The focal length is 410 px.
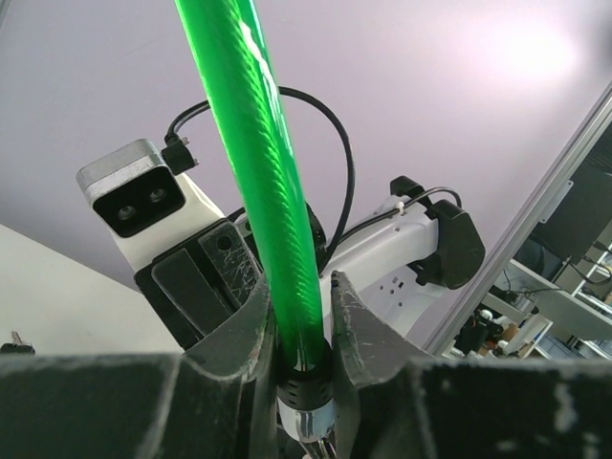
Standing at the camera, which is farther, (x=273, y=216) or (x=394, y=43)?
(x=394, y=43)

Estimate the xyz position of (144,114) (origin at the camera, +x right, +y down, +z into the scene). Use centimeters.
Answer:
(-29.4, -21.0, 75.3)

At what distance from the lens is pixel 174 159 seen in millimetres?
221

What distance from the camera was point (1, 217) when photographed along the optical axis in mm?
786

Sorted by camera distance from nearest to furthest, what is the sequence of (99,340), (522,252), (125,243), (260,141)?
1. (260,141)
2. (125,243)
3. (99,340)
4. (522,252)

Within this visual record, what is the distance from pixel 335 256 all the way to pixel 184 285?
0.202 meters

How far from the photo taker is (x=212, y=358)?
76 mm

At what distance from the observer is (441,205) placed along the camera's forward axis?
42.5cm

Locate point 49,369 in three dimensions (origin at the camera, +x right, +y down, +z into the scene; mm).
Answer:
(-22, 12, 35)

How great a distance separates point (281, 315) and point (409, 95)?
75.4 cm

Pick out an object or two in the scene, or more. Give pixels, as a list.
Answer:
- green cable (259, 163)

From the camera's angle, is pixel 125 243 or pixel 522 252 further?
pixel 522 252

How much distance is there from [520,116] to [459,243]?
0.499 meters

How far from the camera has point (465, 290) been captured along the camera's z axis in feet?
2.914

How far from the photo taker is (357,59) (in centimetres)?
74.8

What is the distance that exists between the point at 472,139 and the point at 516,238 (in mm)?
229

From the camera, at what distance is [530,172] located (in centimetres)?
81.8

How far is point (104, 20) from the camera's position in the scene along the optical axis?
28.04 inches
